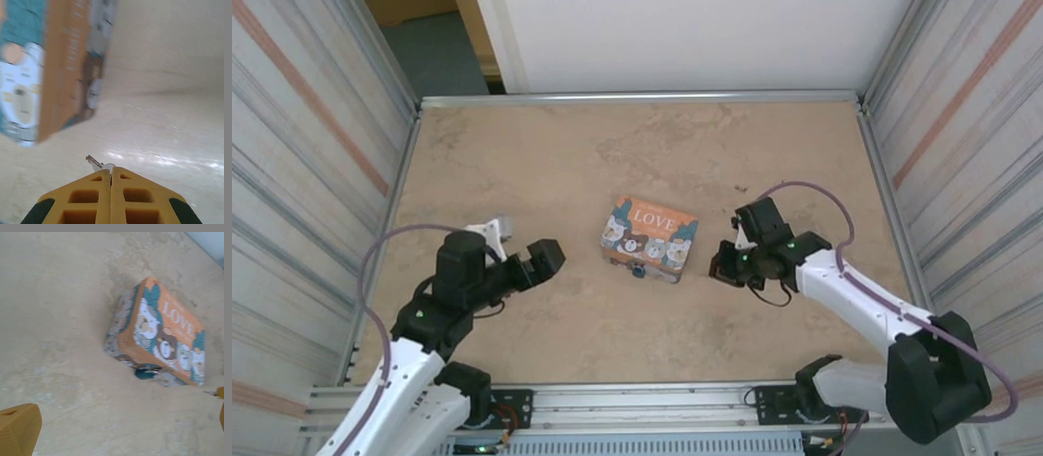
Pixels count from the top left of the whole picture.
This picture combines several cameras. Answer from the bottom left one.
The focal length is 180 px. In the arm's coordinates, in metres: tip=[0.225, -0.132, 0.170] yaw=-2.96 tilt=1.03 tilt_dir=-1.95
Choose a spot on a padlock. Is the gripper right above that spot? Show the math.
Padlock: at (147, 370)
Spot straight below the gripper: (38, 410)
Error right in the picture ≈ 0.151 m
Error up in the picture ≈ 0.065 m
Picture right, in the arm's axes = (cos(yaw), sin(yaw)) = (cos(-2.96), sin(-2.96)) = (-0.984, -0.181)
Picture up, in the arm's axes = (-sin(yaw), cos(yaw)) = (0.181, -0.984)
Move = error right × picture right + error up × picture up = 0.151 × (-0.984, -0.181) + 0.065 × (0.181, -0.984) = (-0.137, -0.091) m
Target = tip + move = (0.225, -0.132) + (-0.137, -0.091) = (0.088, -0.223) m
Distance to move = √((-0.137)² + (-0.091)²) = 0.164 m
Lined up (within 0.02 m)? 0.164 ≥ 0.02, so no
